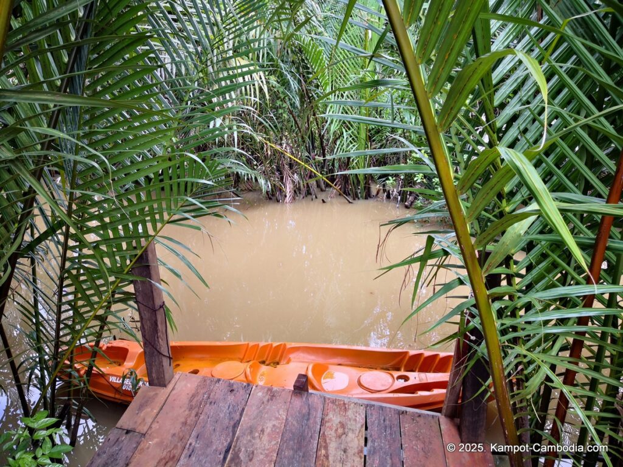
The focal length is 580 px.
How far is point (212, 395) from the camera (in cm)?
359.1
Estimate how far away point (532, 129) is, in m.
2.491
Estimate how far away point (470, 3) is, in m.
1.924
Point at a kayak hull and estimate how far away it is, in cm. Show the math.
Location: (278, 368)
Edges: (67, 365), (446, 374)
Apparent span = sqrt((446 - 67)**2 + (374 - 365)**2) = 379 px
Real span ~ 307.2 cm
Depth = focal length * real span / apparent span = 580 * 307.2 / 379 = 470.1 cm
